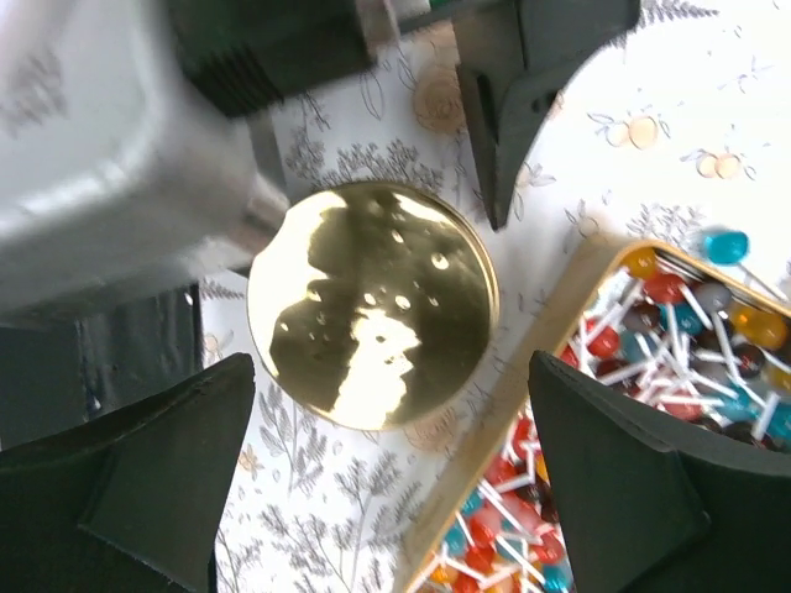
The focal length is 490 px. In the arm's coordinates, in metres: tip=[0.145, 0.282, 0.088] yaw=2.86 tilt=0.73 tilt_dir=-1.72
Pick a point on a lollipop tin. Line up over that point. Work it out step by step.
Lollipop tin: at (640, 315)
Spot straight below the gripper: (394, 358)
Error right in the picture ≈ 0.093 m
Error up in the picture ≈ 0.006 m
Picture right, in the arm's axes = (cos(yaw), sin(yaw)) = (cos(2.86), sin(2.86)) = (-0.961, 0.278)
Picture up, in the arm's axes = (-sin(yaw), cos(yaw)) = (-0.278, -0.961)
Move = error right · picture right + error up · picture up = 0.093 · (-0.961, 0.278) + 0.006 · (-0.278, -0.961) = (-0.091, 0.020) m
Goal = tip + move = (0.145, 0.282) + (-0.091, 0.020) = (0.054, 0.302) m
Distance to move = √((-0.091)² + 0.020²) = 0.093 m
Already lined up (within 0.02 m)? 0.093 ≥ 0.02, so no
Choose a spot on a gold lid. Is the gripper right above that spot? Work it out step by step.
Gold lid: at (375, 297)
Spot straight below the gripper: (394, 358)
Error right in the picture ≈ -0.006 m
Error up in the picture ≈ 0.020 m
Picture right, in the arm's axes = (cos(yaw), sin(yaw)) = (cos(2.86), sin(2.86)) = (-0.961, 0.278)
Picture up, in the arm's axes = (-sin(yaw), cos(yaw)) = (-0.278, -0.961)
Move = error right · picture right + error up · picture up = -0.006 · (-0.961, 0.278) + 0.020 · (-0.278, -0.961) = (0.000, -0.021) m
Goal = tip + move = (0.145, 0.282) + (0.000, -0.021) = (0.145, 0.261) m
Distance to move = √(0.000² + (-0.021)²) = 0.021 m
Lined up (within 0.02 m)? 0.021 ≥ 0.02, so no
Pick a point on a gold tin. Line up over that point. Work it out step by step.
Gold tin: at (600, 256)
Spot straight below the gripper: (394, 358)
Error right in the picture ≈ 0.072 m
Error up in the picture ≈ 0.031 m
Picture right, in the arm's axes = (cos(yaw), sin(yaw)) = (cos(2.86), sin(2.86)) = (-0.961, 0.278)
Picture up, in the arm's axes = (-sin(yaw), cos(yaw)) = (-0.278, -0.961)
Move = error right · picture right + error up · picture up = 0.072 · (-0.961, 0.278) + 0.031 · (-0.278, -0.961) = (-0.078, -0.010) m
Goal = tip + move = (0.145, 0.282) + (-0.078, -0.010) = (0.067, 0.272) m
Distance to move = √((-0.078)² + (-0.010)²) = 0.079 m
Already lined up (within 0.02 m)? 0.079 ≥ 0.02, so no
